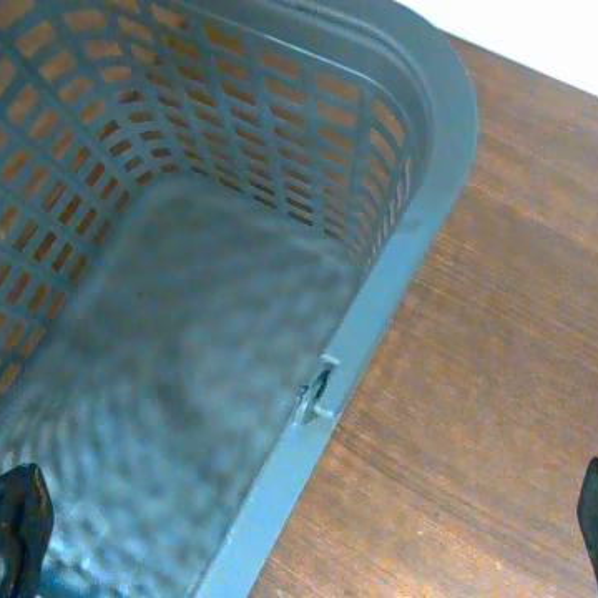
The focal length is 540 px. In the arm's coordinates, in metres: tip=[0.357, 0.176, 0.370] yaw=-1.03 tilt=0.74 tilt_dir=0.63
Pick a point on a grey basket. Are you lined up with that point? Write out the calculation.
Grey basket: at (15, 333)
Spot straight below the gripper: (352, 462)
Gap right in the image: about -0.273 m
Gap up in the image: about 0.097 m
Image right, in the arm's axes = (cos(yaw), sin(yaw)) = (cos(-1.03), sin(-1.03)) = (0.515, -0.857)
Image up, in the arm's axes = (-sin(yaw), cos(yaw)) = (0.857, 0.515)
Move = gap right * image right + gap up * image up = -0.273 * (0.515, -0.857) + 0.097 * (0.857, 0.515) = (-0.057, 0.284) m
Goal = tip + move = (0.357, 0.176) + (-0.057, 0.284) = (0.300, 0.460) m
Length of the move = sqrt((-0.057)^2 + 0.284^2) = 0.290 m
Lined up (within 0.02 m)? 0.290 >= 0.02, so no
